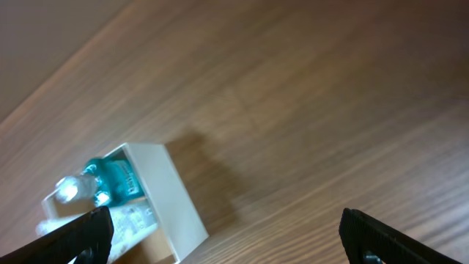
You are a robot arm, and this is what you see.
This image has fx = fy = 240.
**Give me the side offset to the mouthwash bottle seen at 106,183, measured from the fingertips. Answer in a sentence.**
The horizontal offset in the image from the tool tip to the mouthwash bottle seen at 106,183 is 16.7 centimeters left.

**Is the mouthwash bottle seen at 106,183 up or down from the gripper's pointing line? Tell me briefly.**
Move down.

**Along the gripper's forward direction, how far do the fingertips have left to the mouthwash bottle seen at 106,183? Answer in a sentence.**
For the fingertips to be even with the mouthwash bottle seen at 106,183, the arm must advance 18.2 centimeters.

